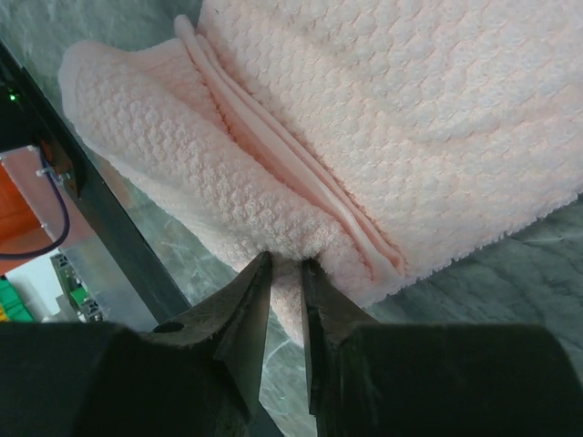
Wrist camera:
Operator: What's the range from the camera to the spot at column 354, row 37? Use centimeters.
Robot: 9.3 cm
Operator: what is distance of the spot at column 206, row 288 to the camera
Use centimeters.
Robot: 27.0 cm
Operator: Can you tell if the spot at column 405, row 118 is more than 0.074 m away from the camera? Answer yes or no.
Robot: yes
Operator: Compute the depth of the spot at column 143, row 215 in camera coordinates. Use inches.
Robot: 11.7 in
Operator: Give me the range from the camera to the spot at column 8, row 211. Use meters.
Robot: 0.946 m
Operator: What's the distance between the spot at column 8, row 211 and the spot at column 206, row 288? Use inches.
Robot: 38.6 in
